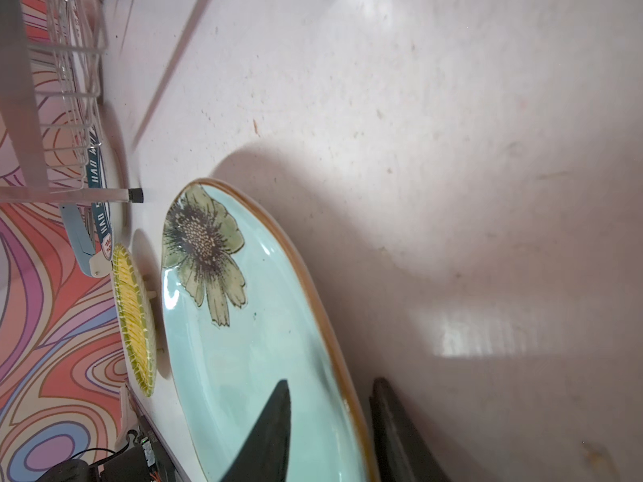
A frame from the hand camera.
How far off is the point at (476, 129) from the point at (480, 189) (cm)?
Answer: 1.3cm
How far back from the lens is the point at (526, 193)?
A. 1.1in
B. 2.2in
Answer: B. 2.2in
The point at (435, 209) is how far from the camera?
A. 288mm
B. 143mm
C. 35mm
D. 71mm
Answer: D. 71mm
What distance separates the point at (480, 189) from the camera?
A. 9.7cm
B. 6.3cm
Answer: B. 6.3cm
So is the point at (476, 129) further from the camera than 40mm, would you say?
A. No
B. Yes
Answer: B. Yes
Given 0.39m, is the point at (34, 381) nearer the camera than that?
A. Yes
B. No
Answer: B. No
